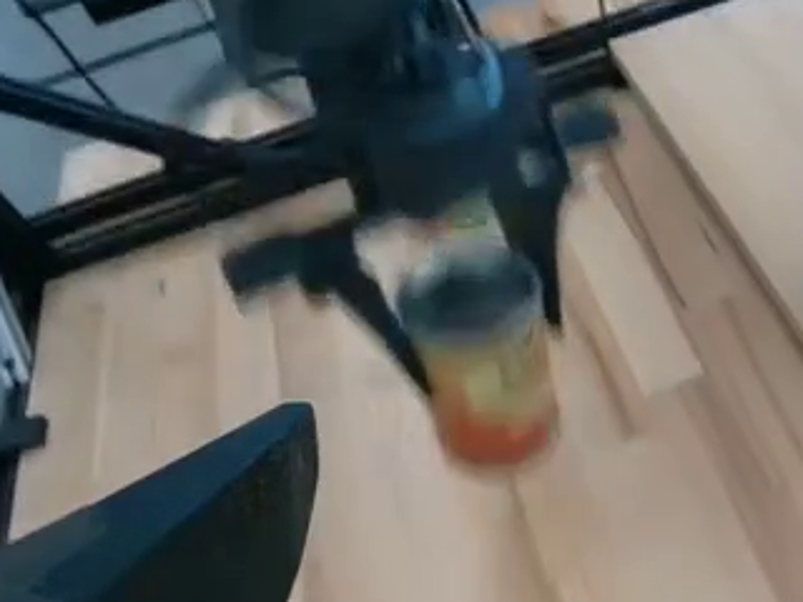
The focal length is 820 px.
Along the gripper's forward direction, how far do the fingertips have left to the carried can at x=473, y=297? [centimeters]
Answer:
24.6 centimeters
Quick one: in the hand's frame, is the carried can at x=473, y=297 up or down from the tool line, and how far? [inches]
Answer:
2.9 inches down
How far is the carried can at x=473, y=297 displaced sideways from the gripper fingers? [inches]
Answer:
1.2 inches to the left
